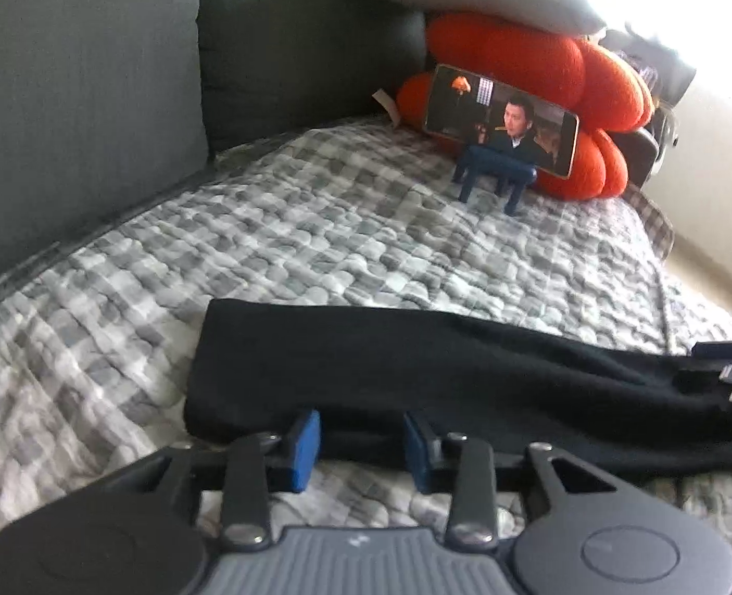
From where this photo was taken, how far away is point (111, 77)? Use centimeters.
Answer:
21.1 cm
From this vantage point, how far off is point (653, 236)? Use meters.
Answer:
0.600 m
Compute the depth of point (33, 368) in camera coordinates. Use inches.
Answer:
5.9 in
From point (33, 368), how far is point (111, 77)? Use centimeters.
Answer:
21.3 cm
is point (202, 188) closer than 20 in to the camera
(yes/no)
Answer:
Yes
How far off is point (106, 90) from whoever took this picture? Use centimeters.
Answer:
21.2 cm
